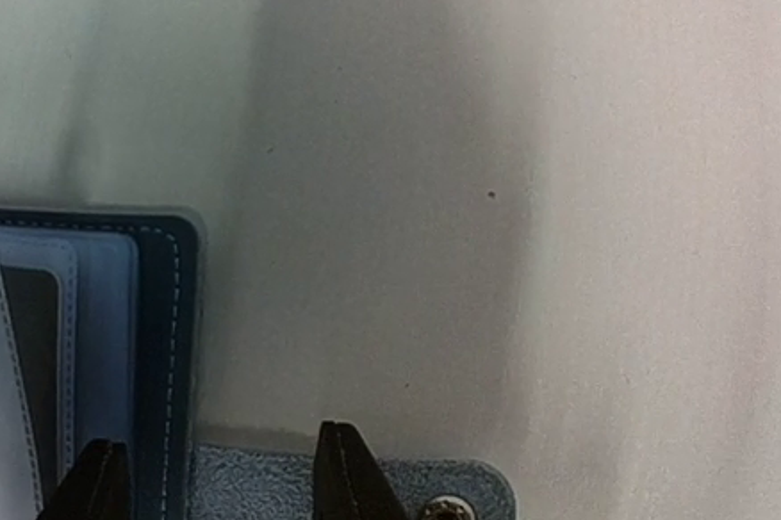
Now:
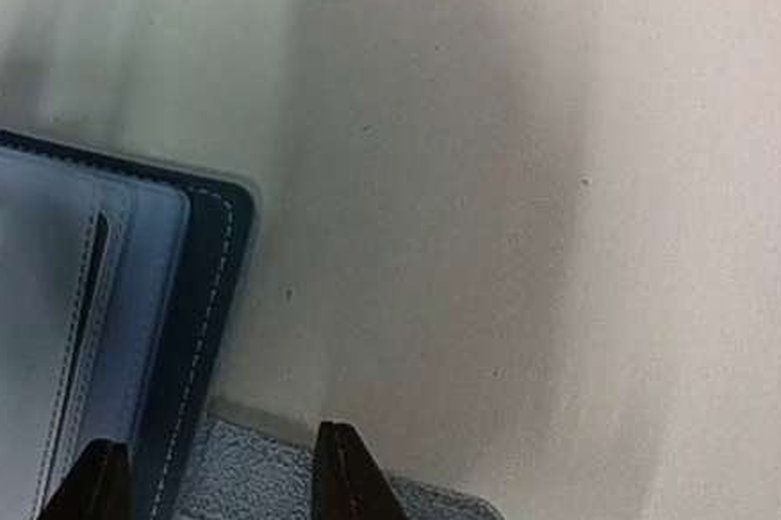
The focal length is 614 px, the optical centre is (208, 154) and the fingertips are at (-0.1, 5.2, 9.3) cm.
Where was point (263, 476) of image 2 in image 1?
[256, 491]
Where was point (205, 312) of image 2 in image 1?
[170, 345]
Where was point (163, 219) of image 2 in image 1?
[113, 266]
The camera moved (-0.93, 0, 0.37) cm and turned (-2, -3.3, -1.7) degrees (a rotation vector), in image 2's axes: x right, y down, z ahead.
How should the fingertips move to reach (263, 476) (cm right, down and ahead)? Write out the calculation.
Match in image 1: (256, 491)
Lens distortion: too large to triangulate
Estimated depth ≈ 10.1 cm
Right of the camera ≈ 1.0 cm
Down from the camera ≈ 5.9 cm
From the fingertips = (right, down, depth) - fingertips = (1.0, 5.9, 10.1) - (-0.1, 5.2, 9.3) = (1.1, 0.7, 0.8) cm
Between the fingers? yes
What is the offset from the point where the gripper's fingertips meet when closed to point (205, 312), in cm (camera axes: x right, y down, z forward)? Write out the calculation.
Match in image 1: (170, 345)
Lens distortion: small
Corrected for the turn = (170, 345) rotated by (2, 3.3, 1.7) degrees = (200, 321)
Parallax in y = 321 - 312 = 9 px, too small to triangulate
Estimated depth ≈ 10.7 cm
Right of the camera = (x - centre x) * depth / focal length = (205 - 208) * 10.7 / 614 = -0.1 cm
Down from the camera = (y - centre y) * depth / focal length = (312 - 154) * 10.7 / 614 = 2.8 cm
From the fingertips = (right, down, depth) - fingertips = (-0.1, 2.8, 10.7) - (-0.1, 5.2, 9.3) = (0.0, -2.4, 1.4) cm
Between the fingers? no
